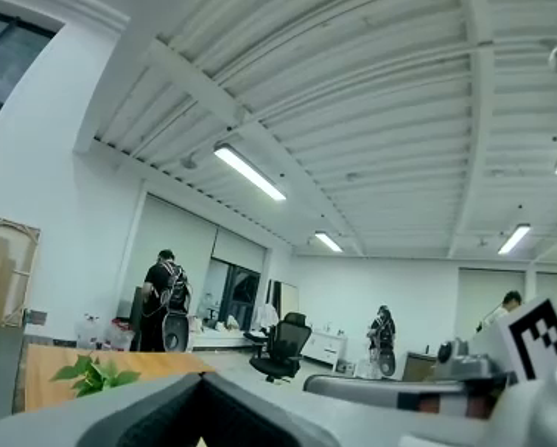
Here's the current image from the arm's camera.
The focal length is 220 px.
Question: For this image, is the camera closer to the spot at pixel (358, 319) or not, when compared with the flower at (93, 371)? Return a boolean.
Answer: False

Question: is the spot at pixel (305, 114) nearer to camera compared to the spot at pixel (264, 261)
Return a boolean.
Answer: True

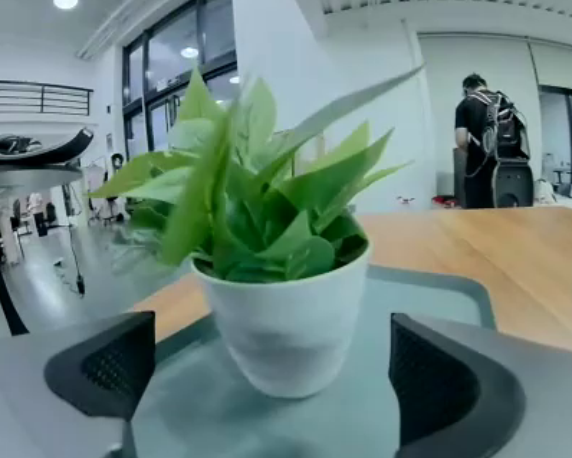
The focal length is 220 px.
Question: For this image, is the camera closer to the spot at pixel (120, 43) or not, when compared with the spot at pixel (295, 412)? Return a boolean.
Answer: False

Question: is the spot at pixel (418, 305) nearer to camera compared to the spot at pixel (398, 124)
Return a boolean.
Answer: True

